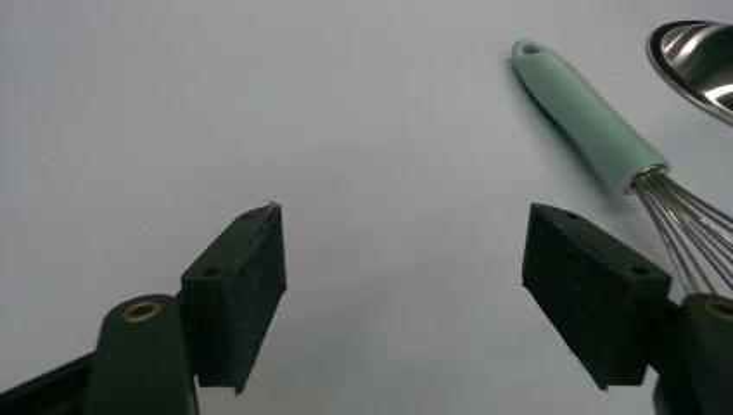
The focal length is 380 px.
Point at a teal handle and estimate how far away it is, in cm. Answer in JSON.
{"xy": [618, 151], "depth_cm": 16.8}
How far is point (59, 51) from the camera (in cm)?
21.4
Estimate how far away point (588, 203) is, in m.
0.179
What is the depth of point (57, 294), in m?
0.133
